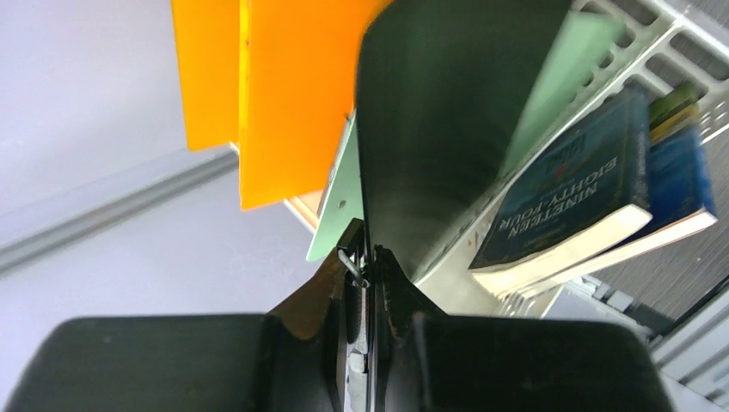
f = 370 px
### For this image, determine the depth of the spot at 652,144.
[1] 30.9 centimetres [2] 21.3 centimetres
1

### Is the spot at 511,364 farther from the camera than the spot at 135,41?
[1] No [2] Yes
1

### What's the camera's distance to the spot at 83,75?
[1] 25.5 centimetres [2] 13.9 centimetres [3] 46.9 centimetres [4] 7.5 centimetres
3

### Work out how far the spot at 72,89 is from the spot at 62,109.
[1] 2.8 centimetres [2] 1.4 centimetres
1

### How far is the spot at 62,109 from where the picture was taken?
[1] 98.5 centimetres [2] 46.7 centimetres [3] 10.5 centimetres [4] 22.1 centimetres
2

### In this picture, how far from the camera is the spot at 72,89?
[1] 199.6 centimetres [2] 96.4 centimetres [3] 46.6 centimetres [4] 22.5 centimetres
3

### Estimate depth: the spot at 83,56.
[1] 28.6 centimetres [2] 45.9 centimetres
2

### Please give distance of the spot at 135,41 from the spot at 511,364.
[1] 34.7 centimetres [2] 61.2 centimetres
2

